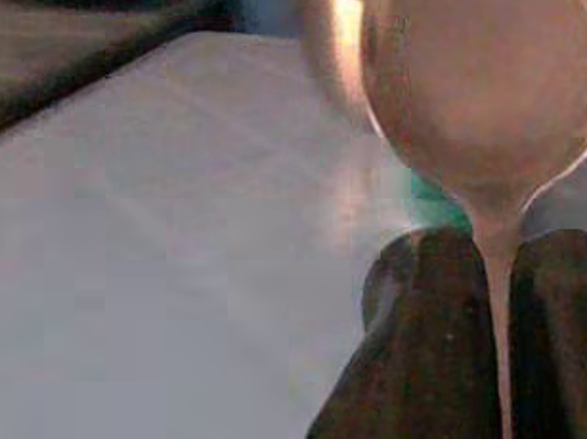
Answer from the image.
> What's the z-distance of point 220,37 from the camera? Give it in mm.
From where the picture was taken, point 220,37 is about 766 millimetres away.
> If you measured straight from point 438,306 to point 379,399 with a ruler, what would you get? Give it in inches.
distance from point 438,306 to point 379,399 is roughly 0.6 inches
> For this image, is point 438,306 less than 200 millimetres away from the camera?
yes
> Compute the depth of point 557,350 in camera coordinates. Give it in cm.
Seen from the camera, point 557,350 lies at a depth of 6.8 centimetres.
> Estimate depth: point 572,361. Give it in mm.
Measured from the camera, point 572,361 is 66 millimetres away.
